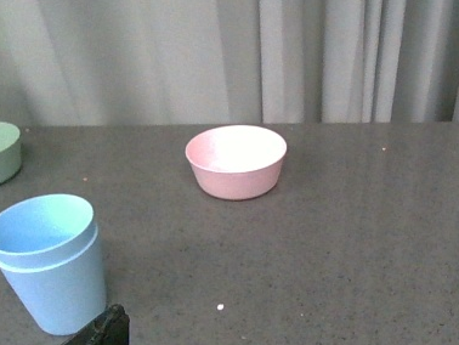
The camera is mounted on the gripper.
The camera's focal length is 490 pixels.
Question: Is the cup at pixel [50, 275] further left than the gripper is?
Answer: Yes

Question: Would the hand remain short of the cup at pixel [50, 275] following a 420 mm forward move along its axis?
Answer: No

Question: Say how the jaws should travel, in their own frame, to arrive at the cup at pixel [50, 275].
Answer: Left 181 mm, down 149 mm and forward 203 mm

